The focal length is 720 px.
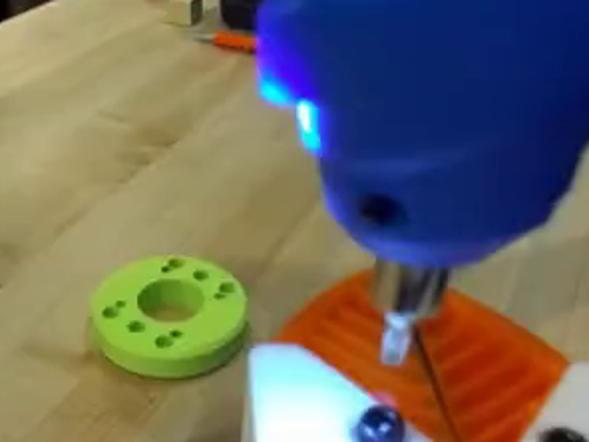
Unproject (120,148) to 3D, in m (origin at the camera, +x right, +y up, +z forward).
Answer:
(-0.145, 0.060, 0.594)

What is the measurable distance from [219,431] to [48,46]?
55.8 cm

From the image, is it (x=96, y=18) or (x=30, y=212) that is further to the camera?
(x=96, y=18)

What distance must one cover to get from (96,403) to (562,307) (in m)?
0.287

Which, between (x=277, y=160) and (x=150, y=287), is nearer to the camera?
(x=150, y=287)

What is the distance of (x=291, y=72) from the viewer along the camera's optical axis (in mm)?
95

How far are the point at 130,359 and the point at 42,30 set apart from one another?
22.10 inches

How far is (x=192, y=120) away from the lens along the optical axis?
64.6 cm

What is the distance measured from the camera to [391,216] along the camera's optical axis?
0.330 feet

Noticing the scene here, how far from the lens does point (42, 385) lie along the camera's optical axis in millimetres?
370

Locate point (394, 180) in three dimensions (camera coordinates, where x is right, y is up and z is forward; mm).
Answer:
(13, 5, 96)

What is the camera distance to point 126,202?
525mm

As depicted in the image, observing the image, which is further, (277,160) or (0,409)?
(277,160)

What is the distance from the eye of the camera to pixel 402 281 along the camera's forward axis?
0.115 metres

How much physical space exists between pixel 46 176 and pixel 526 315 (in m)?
0.357

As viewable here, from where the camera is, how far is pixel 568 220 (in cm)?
54.9

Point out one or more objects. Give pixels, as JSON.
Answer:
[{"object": "dark screw", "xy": [379, 433]}]

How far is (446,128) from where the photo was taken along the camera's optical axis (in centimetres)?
9.0
